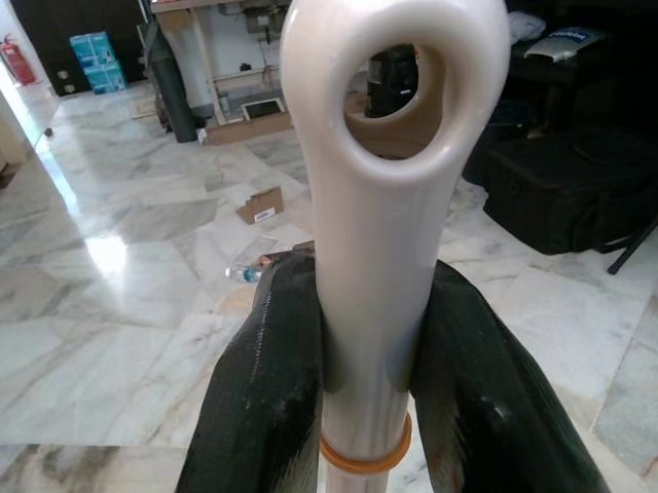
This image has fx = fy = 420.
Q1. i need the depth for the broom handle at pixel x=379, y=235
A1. Roughly 0.061 meters

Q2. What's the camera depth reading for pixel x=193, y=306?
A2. Roughly 1.279 meters

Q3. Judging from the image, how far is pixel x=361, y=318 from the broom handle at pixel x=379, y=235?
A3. Roughly 0.016 meters

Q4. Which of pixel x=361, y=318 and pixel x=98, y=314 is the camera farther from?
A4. Pixel x=98, y=314

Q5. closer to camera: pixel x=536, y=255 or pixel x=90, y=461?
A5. Pixel x=90, y=461

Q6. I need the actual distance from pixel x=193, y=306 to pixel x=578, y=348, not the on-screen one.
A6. Roughly 1.065 meters

